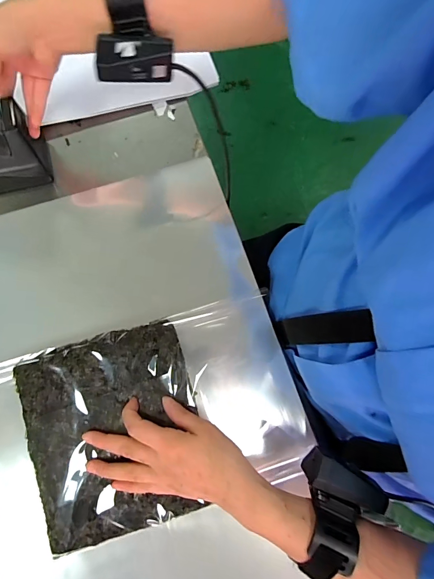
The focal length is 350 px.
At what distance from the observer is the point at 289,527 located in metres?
0.30

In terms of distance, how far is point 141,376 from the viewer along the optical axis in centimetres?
36.9

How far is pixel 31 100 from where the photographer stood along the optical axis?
380 millimetres

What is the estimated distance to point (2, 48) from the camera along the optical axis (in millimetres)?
308

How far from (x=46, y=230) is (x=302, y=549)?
0.44 m

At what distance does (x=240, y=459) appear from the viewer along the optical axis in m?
0.32

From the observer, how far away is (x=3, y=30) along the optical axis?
11.69 inches

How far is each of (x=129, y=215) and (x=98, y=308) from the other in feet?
0.56

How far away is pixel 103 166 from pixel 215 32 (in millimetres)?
231

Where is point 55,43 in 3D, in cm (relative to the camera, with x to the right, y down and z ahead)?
(-15.9, -23.6, 32.3)

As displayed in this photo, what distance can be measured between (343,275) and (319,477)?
0.20 meters

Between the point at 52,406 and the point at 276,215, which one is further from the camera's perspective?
the point at 276,215

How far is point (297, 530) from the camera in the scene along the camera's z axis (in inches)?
11.71

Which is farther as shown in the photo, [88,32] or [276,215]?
[276,215]

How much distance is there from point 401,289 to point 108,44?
30.6 centimetres

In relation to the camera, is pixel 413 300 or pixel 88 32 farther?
pixel 88 32

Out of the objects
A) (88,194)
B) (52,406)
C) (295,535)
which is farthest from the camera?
(88,194)

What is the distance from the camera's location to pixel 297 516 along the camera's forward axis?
11.81 inches

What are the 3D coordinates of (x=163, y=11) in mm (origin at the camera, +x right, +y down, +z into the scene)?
(-51, -239, 304)

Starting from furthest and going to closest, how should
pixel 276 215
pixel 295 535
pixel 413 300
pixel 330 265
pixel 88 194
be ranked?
1. pixel 276 215
2. pixel 88 194
3. pixel 330 265
4. pixel 295 535
5. pixel 413 300

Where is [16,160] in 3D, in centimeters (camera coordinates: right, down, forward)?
(-25.7, -16.1, 41.0)

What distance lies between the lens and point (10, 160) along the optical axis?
16.03 inches

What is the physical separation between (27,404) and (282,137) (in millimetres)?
1164
